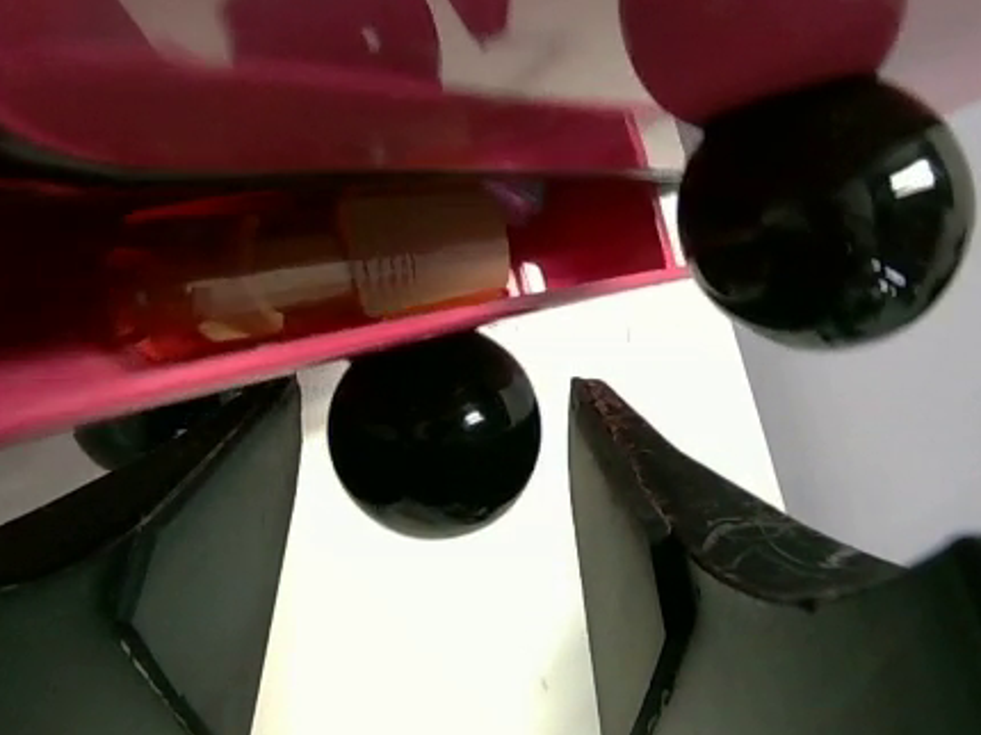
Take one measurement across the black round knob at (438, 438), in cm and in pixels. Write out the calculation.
True span ≈ 3.2 cm
Edge pixels: (335, 465), (538, 414)
Apparent span = √((538 − 335)² + (465 − 414)²) = 209 px
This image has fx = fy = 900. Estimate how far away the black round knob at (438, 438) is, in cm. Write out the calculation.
Distance from the camera = focal length × true span ÷ apparent span = 900 × 3.2 ÷ 209 = 13.8 cm
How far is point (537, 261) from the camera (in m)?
0.156
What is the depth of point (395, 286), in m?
0.114
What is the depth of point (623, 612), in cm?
9.3
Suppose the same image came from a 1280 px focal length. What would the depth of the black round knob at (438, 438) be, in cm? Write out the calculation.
Distance from the camera = focal length × true span ÷ apparent span = 1280 × 3.2 ÷ 209 = 19.6 cm
